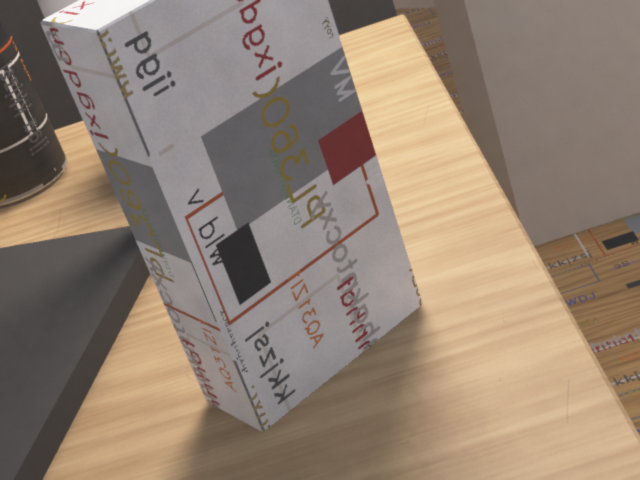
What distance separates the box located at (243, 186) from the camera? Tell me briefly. Approximately 46.8 cm.
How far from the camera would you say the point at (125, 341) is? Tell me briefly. It's about 59.4 cm away.
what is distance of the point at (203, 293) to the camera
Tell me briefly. Somewhere near 46.8 cm.
